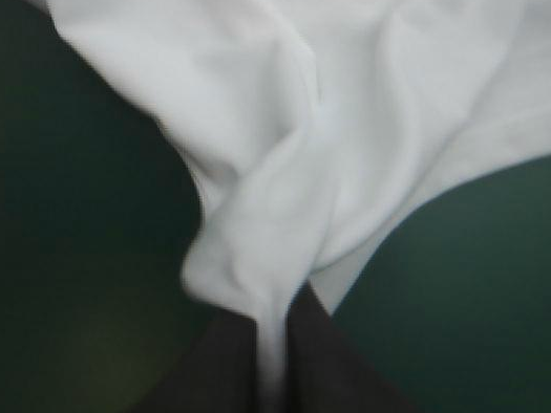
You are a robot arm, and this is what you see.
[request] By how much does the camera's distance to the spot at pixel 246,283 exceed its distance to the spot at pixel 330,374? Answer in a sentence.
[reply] The gap is 33 mm.
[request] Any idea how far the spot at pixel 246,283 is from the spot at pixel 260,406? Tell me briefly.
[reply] Somewhere around 24 mm.
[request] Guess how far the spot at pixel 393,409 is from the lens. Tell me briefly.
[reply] Somewhere near 70 mm.
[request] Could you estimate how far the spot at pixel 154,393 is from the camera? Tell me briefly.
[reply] Roughly 74 mm from the viewpoint.
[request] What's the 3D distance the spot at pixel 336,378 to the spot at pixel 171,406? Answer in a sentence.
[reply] I'd say 24 mm.
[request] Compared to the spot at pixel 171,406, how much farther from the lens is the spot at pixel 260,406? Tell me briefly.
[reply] Something like 30 mm.
